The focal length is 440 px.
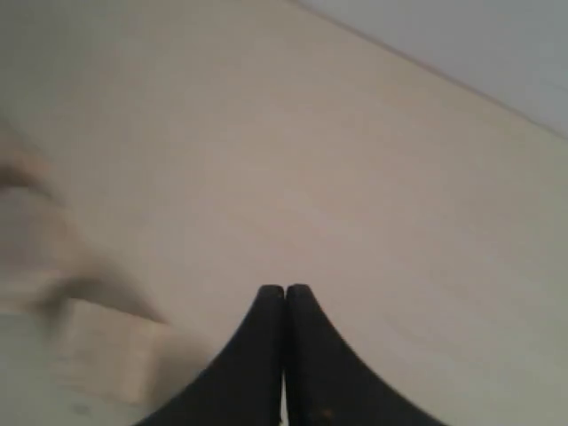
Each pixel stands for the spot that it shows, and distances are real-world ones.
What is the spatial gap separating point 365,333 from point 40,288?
0.818 feet

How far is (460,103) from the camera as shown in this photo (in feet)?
1.198

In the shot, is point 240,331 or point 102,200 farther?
point 102,200

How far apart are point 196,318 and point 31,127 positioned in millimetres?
229

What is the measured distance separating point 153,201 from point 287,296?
27.0cm

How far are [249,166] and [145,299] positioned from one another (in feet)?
0.429

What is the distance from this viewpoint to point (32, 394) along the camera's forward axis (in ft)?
1.032

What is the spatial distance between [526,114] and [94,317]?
1.213 feet

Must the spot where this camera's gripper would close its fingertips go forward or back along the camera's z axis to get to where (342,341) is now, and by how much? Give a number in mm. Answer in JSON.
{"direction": "back", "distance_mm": 32}

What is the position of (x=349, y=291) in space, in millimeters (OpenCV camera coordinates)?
(48, 70, 319)

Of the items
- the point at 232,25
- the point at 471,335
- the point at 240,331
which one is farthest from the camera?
the point at 232,25

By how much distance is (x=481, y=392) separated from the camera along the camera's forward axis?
0.288m

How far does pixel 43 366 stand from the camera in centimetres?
32.0

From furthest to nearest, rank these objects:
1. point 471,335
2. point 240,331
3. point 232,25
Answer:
1. point 232,25
2. point 471,335
3. point 240,331

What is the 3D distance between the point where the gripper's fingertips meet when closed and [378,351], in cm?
20.9

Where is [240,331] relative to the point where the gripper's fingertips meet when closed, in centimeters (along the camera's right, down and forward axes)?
(-0.8, -0.4, -2.9)

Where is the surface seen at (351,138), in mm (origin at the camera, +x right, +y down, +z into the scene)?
(57, -48, 363)

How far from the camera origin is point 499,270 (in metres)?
0.314

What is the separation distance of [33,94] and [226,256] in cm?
24.0

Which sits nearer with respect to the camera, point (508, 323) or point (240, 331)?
point (240, 331)

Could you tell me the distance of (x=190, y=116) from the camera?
38.1 centimetres

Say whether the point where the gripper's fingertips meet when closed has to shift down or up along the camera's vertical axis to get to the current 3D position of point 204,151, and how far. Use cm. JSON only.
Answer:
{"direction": "up", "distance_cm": 6.9}

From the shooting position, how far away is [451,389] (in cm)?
29.0

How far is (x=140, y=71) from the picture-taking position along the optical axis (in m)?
0.400

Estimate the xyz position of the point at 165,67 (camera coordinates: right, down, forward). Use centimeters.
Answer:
(-10.7, -11.6, 40.0)

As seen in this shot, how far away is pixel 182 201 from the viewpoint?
0.354m
